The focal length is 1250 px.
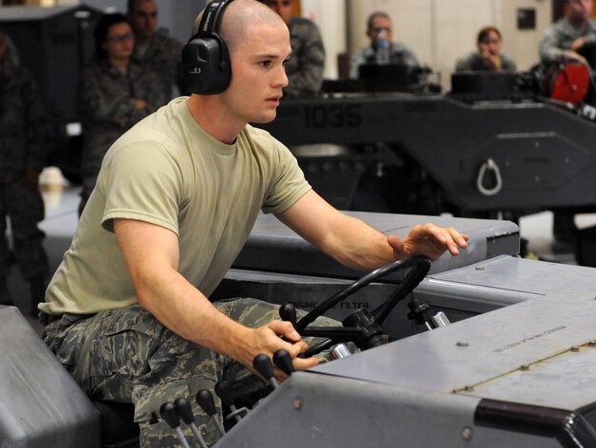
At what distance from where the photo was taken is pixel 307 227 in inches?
128

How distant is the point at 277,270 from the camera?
11.5 feet

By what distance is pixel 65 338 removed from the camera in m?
2.96

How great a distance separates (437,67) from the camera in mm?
15700

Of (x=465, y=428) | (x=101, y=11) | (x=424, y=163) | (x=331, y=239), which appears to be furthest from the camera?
(x=101, y=11)

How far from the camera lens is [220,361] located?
2.86m

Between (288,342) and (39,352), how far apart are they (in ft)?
2.36

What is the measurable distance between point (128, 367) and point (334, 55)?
11653 mm

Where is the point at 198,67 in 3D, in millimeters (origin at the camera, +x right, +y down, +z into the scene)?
(-223, -352, 2828)

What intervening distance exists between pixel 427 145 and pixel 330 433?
466cm

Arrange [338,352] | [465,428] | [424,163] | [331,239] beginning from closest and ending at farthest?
[465,428] < [338,352] < [331,239] < [424,163]

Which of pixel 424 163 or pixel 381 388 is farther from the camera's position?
pixel 424 163

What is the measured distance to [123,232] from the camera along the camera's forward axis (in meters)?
2.66

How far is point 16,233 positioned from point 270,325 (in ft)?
17.4

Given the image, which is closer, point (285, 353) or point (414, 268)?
point (285, 353)

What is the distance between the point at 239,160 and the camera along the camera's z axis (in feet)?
9.92

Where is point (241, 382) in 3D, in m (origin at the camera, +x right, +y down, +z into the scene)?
(-0.13, 0.37, 2.91)

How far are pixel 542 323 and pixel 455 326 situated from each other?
19cm

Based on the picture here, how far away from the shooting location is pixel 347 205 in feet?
21.6

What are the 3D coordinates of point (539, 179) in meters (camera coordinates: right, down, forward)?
(1.30, -0.24, 6.76)

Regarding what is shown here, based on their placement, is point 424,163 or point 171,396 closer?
point 171,396

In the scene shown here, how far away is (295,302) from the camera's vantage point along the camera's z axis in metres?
3.36

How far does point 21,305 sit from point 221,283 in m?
4.39
